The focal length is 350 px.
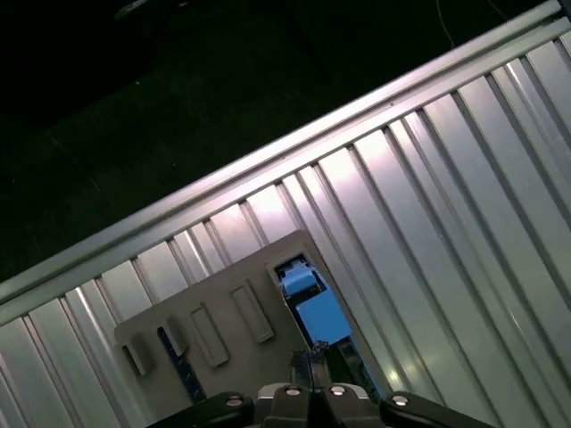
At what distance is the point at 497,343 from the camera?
34.0 cm

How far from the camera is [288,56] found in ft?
3.84

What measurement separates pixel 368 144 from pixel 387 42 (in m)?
1.01

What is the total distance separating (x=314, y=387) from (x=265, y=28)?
4.139 feet

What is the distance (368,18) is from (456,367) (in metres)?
1.18

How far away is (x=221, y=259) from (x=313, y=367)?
213 mm

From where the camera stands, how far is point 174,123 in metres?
1.16

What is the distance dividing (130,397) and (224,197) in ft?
0.69

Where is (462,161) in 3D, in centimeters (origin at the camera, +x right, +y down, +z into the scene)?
(17.5, -5.5, 34.7)

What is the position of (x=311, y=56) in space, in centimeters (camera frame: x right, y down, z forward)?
(8.7, -53.7, 117.0)

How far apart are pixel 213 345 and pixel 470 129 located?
324 mm

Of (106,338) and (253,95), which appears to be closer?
(106,338)

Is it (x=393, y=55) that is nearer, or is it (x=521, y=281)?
(x=521, y=281)

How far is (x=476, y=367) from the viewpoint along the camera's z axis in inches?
13.32

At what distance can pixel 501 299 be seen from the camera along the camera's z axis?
34.1cm

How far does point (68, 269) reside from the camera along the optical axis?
0.34 m

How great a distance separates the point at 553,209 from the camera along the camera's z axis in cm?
34.4

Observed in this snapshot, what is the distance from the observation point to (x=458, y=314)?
13.40 inches

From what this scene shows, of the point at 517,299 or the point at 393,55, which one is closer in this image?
the point at 517,299

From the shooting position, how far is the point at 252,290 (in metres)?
0.33

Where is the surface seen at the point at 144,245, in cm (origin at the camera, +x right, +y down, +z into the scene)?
(-13.6, 2.7, 34.1)
